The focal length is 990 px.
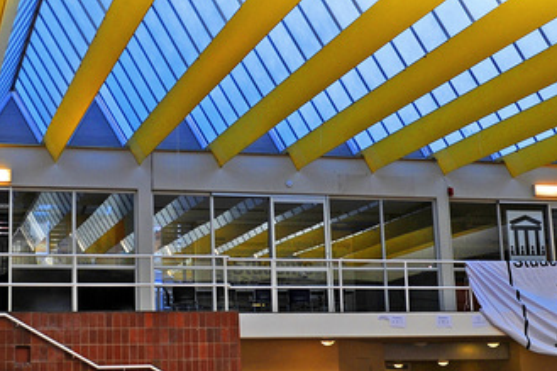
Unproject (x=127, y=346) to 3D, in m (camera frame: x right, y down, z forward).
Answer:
(-2.32, 2.47, 15.12)

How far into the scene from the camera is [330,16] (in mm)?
15513

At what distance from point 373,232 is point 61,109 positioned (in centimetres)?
784

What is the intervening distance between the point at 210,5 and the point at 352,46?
2.81 meters

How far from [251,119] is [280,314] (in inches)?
140

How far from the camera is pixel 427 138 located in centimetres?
1852

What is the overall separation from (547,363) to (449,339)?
251 cm

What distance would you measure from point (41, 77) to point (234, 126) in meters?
4.46

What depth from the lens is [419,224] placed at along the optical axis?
2187 cm

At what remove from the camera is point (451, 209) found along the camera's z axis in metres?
22.0

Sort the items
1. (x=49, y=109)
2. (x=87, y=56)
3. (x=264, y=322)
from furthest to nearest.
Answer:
(x=49, y=109) > (x=264, y=322) > (x=87, y=56)

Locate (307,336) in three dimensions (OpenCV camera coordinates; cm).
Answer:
(47, 256, 1702)

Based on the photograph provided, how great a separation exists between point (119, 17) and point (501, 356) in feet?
38.9

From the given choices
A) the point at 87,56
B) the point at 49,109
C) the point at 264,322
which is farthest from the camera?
the point at 49,109

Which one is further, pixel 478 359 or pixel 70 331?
pixel 478 359

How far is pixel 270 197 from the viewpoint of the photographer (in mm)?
20944

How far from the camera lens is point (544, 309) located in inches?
732

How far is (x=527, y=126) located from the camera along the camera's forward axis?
17.9m

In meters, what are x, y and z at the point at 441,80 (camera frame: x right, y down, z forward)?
(2.36, -1.54, 14.84)

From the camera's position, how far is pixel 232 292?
780 inches

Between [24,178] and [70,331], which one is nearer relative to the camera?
[70,331]

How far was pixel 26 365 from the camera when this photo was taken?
14326 millimetres

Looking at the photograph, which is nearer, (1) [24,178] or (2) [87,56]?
(2) [87,56]
